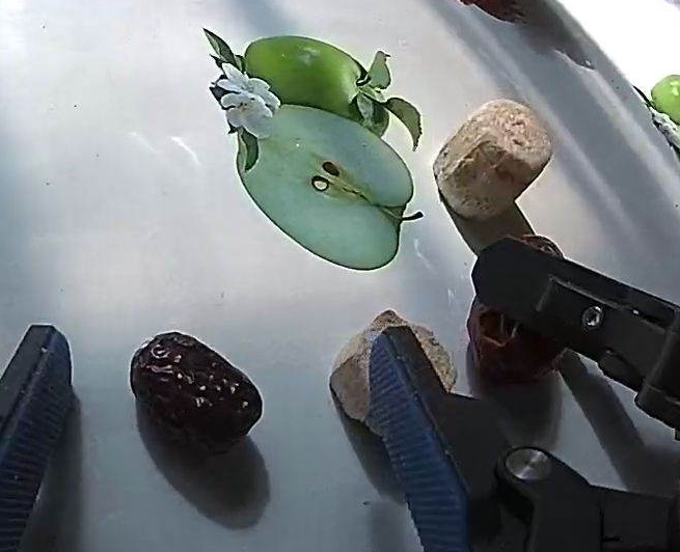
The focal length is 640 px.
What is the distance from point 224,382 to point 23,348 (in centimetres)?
4.0

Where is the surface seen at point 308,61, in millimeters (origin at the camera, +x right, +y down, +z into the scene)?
(-10, -73, 209)

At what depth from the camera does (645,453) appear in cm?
19.4

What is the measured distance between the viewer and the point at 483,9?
29.4 cm

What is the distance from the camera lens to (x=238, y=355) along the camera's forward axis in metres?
0.145

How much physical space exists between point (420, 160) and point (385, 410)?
113 mm

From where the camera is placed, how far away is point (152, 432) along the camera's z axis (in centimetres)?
12.6

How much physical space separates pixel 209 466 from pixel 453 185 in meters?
0.117

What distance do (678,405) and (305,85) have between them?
15.2 centimetres

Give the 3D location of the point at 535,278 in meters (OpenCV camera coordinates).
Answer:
(0.047, 0.002, 0.149)

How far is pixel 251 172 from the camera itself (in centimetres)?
17.2

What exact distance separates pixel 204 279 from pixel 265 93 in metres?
0.071

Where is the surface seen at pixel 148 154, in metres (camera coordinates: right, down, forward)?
(-0.050, -0.031, 0.159)

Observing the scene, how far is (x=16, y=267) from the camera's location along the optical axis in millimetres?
127

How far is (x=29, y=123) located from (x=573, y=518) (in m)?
0.147

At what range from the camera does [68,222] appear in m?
0.138

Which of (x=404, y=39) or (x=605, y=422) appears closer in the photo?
(x=605, y=422)

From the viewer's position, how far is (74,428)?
0.389 feet

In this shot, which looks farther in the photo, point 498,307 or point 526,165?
point 526,165

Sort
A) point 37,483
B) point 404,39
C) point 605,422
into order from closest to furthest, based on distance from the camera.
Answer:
point 37,483 → point 605,422 → point 404,39

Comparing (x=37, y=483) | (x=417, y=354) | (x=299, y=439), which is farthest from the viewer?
(x=299, y=439)

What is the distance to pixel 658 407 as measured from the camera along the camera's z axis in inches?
3.87

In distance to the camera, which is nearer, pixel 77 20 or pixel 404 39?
pixel 77 20
